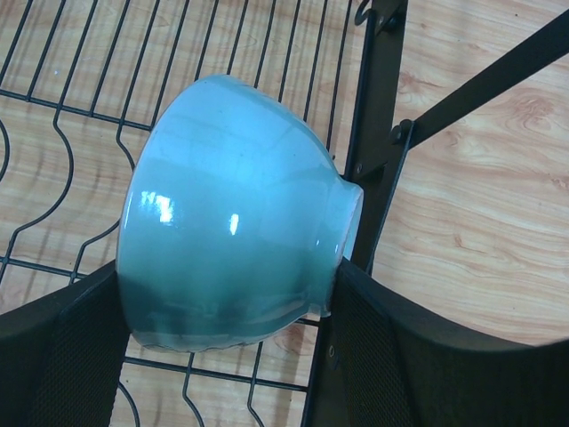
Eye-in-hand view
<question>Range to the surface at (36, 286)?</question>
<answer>Looks like 207 mm.</answer>
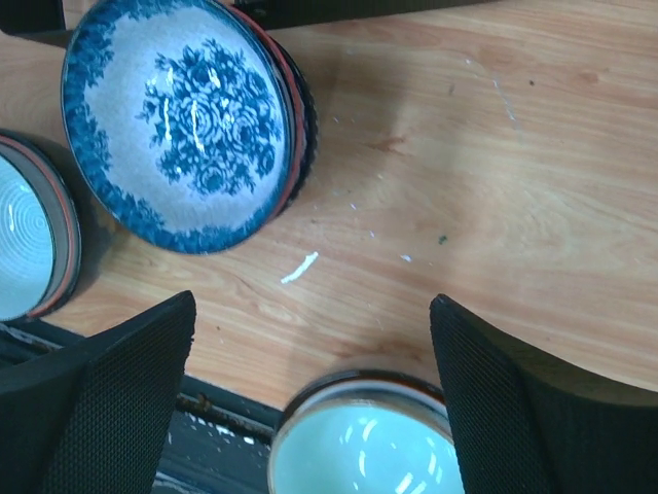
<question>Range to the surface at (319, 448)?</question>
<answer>Looks like 234 mm.</answer>
